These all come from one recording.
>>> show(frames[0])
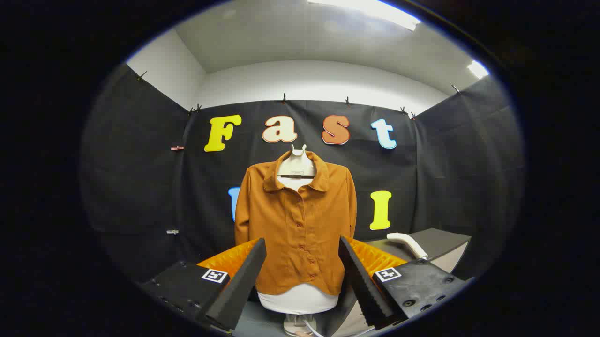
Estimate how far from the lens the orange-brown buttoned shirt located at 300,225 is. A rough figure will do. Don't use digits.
Nineteen inches
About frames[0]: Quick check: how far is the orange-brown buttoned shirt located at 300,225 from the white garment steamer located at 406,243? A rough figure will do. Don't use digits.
Sixteen inches
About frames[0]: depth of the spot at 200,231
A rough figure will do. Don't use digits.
Thirty-three inches
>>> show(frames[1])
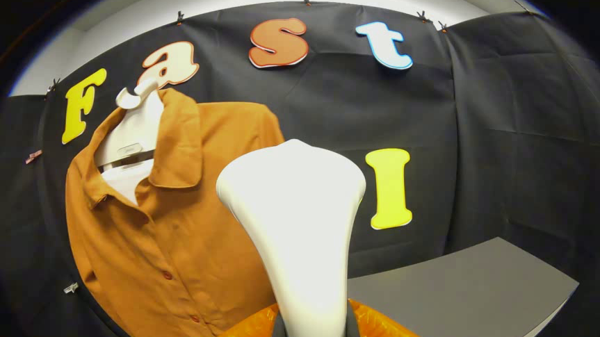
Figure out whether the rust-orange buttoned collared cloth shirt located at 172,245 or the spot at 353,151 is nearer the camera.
The rust-orange buttoned collared cloth shirt located at 172,245
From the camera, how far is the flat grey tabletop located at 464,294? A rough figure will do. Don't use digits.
Ten inches
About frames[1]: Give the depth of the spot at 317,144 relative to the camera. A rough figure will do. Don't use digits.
Twenty-eight inches
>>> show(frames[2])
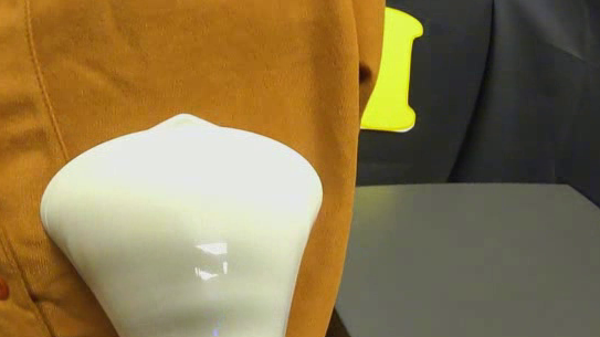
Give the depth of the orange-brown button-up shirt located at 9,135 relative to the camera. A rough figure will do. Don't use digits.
Four inches
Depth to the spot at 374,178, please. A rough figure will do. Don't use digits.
Thirty-three inches
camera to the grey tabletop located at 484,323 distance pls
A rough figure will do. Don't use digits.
Eight inches
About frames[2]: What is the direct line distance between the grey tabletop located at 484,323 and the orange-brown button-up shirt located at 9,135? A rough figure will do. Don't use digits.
Eleven inches
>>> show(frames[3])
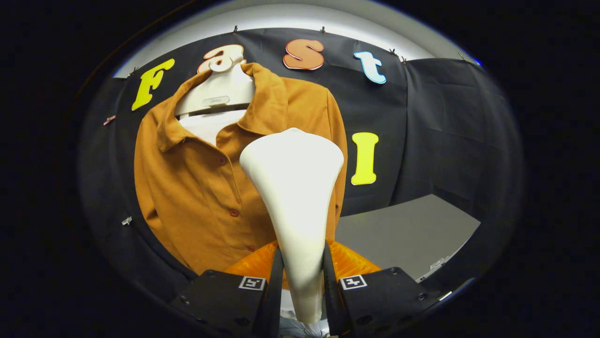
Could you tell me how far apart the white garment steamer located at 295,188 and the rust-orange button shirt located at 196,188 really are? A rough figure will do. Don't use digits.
Seven inches
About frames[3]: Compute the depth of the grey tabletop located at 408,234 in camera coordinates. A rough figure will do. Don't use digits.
Twelve inches
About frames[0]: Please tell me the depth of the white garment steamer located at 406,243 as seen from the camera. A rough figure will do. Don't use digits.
Sixteen inches
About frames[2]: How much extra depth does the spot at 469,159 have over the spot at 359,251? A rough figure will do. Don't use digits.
Twenty-six inches
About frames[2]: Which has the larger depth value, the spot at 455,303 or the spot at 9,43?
The spot at 455,303
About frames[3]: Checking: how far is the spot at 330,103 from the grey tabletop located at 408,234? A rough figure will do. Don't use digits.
Sixteen inches
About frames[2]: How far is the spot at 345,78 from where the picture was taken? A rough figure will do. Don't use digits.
Six inches
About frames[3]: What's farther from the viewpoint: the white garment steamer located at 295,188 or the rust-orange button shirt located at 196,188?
The rust-orange button shirt
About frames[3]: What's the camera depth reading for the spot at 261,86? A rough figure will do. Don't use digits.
Seven inches
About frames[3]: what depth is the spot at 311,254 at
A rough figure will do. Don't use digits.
Four inches
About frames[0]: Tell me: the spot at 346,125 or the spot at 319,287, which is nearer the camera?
The spot at 319,287
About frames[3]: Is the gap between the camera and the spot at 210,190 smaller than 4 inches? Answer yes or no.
No
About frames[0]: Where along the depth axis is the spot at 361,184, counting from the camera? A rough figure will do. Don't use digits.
Thirty-eight inches
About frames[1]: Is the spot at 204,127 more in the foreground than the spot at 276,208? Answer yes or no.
No
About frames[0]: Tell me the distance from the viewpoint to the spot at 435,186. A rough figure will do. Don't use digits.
Thirty-two inches
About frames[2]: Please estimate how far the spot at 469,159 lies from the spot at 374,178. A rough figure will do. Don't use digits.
Twelve inches
